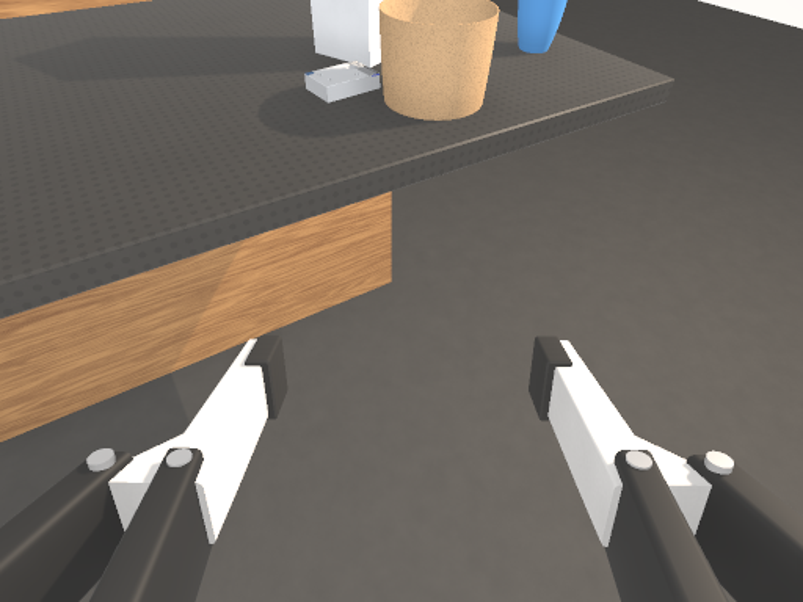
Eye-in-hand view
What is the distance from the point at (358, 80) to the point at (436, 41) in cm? 12.1
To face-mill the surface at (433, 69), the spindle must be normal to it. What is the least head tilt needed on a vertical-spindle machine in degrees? 87
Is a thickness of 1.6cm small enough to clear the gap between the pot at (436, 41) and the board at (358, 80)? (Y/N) N
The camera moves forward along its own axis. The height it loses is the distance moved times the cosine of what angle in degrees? 45
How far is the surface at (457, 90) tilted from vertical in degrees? 4
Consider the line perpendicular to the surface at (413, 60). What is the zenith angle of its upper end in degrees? 88
